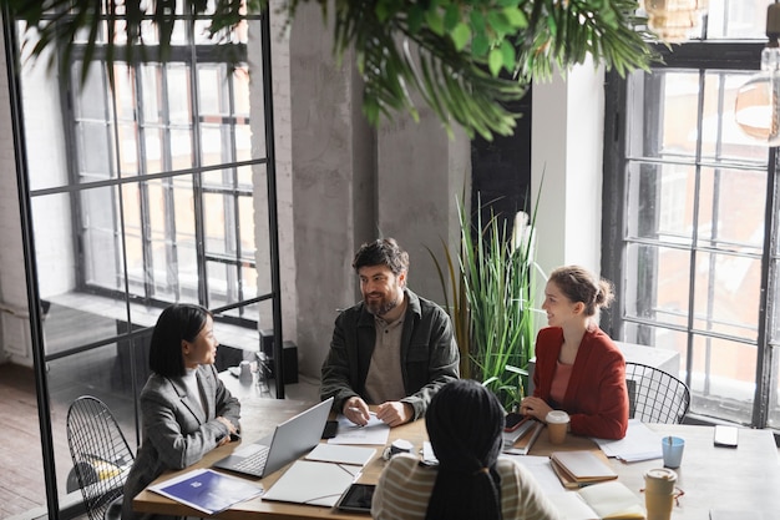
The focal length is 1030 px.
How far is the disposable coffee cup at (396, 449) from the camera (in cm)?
328.1
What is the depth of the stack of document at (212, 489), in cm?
306.4
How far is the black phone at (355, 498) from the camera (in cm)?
295.9
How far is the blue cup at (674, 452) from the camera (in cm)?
316.6
